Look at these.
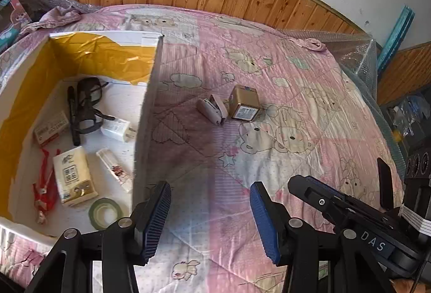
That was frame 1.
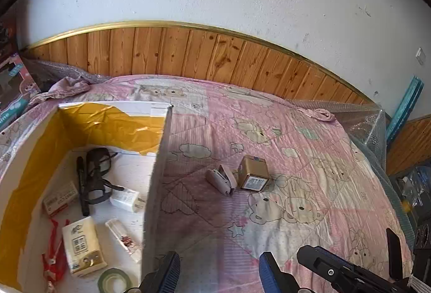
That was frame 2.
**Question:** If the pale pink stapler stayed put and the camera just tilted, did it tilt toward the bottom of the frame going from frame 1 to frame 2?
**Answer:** no

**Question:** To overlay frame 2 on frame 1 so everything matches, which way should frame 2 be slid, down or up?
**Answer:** up

